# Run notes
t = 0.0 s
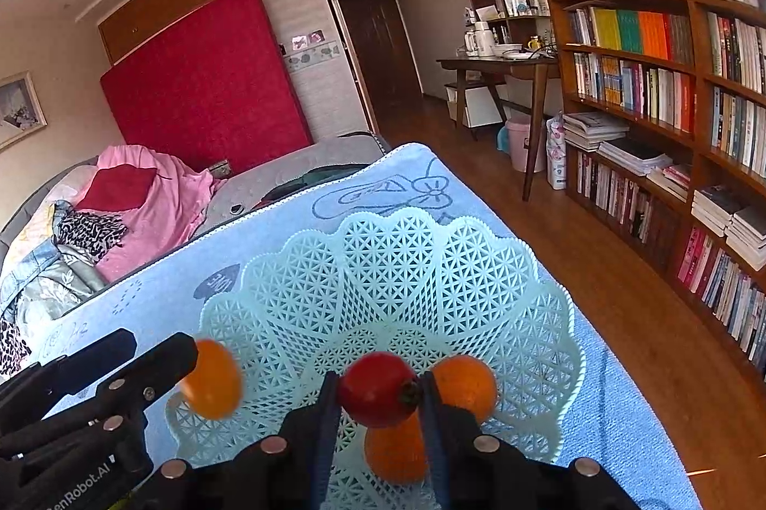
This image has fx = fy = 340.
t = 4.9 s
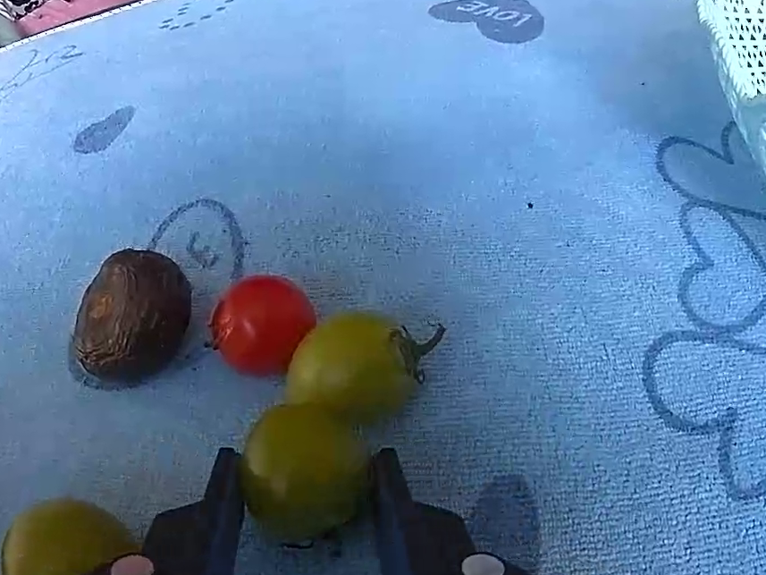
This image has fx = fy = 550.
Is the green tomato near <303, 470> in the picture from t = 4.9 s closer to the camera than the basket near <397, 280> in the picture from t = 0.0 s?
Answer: yep
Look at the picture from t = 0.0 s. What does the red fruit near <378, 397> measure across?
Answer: 1.1 in
